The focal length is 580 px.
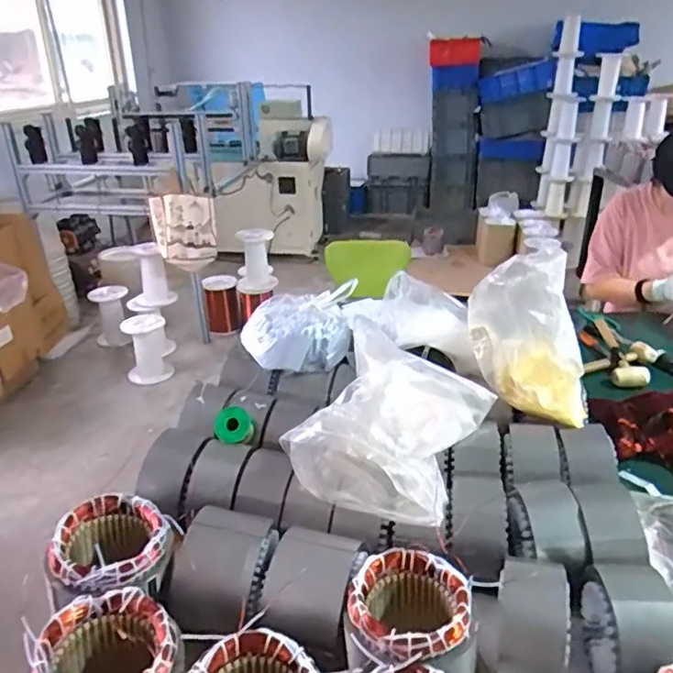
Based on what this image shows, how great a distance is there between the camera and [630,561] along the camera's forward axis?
0.762 m

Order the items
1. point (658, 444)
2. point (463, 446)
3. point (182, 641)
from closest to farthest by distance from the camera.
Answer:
point (182, 641) < point (463, 446) < point (658, 444)

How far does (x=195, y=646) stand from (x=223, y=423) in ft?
1.326

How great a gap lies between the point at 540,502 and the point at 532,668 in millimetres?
238

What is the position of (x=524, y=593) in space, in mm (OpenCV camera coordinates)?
(228, 311, 702)

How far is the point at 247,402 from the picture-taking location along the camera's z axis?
1.094 metres

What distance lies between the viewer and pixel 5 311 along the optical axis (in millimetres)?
2589

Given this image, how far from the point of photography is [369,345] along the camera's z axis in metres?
0.945

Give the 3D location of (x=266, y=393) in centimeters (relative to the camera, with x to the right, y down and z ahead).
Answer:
(-13.8, 11.2, 114.1)

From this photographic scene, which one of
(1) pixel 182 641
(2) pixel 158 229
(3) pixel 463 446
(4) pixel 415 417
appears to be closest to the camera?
(1) pixel 182 641

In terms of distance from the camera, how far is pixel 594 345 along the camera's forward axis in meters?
1.533

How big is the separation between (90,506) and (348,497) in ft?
1.175

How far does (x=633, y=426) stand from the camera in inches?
46.29

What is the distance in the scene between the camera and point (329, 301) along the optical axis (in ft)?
4.193

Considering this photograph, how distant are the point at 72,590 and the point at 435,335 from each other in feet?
2.478

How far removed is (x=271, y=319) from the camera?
120.7 cm

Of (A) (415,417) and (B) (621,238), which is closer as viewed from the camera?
(A) (415,417)

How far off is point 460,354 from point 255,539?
23.04 inches

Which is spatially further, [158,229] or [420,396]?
[158,229]

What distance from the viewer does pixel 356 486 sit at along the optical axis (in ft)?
2.821

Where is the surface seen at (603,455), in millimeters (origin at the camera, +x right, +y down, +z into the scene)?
(426, 189, 927)

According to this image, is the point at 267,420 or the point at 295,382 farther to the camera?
the point at 295,382

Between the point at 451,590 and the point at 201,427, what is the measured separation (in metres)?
0.520
